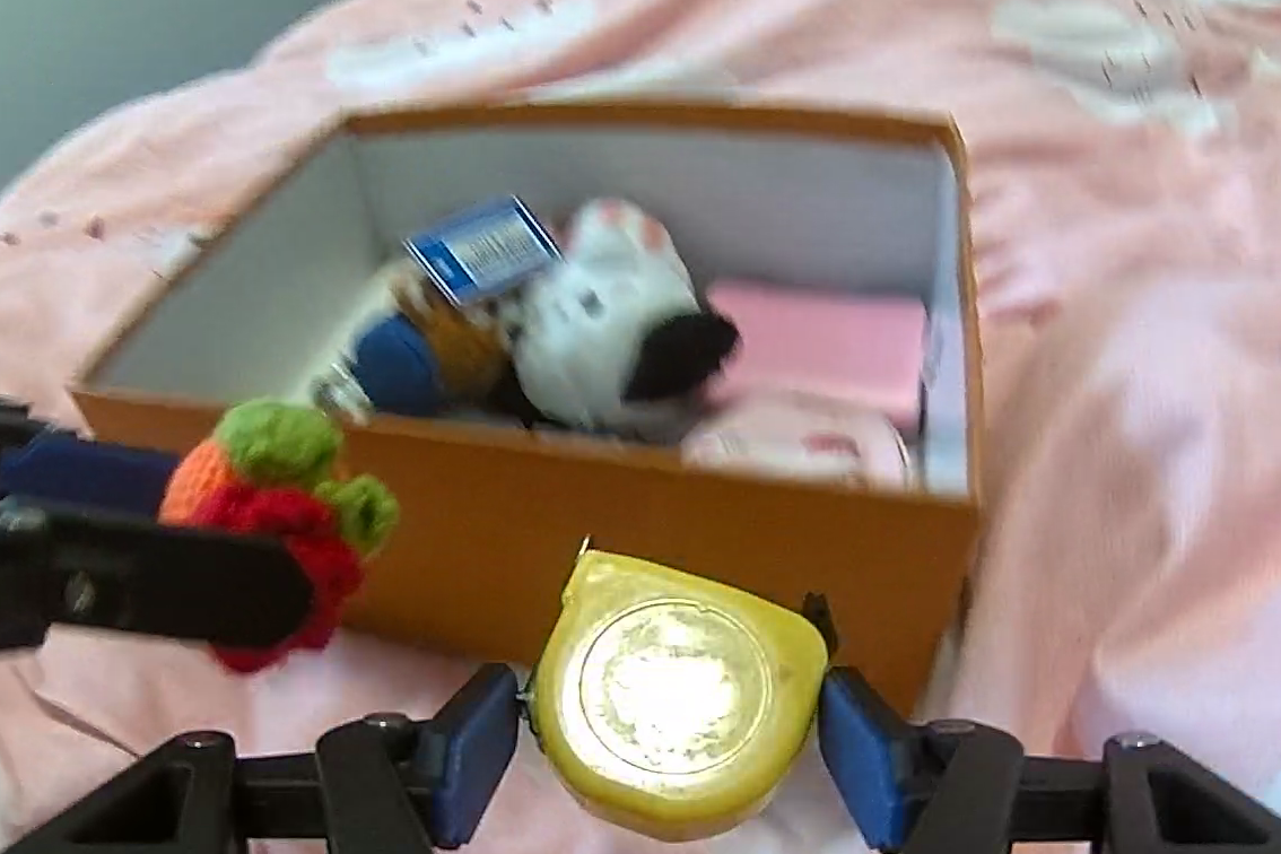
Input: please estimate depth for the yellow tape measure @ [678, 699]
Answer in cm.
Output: about 13.2 centimetres
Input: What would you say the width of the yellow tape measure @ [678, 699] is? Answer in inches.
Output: about 1.8 inches
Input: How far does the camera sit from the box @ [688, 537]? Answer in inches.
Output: about 8.1 inches
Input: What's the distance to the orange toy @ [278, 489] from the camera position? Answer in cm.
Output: about 13.1 centimetres
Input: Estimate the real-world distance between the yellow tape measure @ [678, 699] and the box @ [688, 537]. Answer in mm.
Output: about 78 millimetres
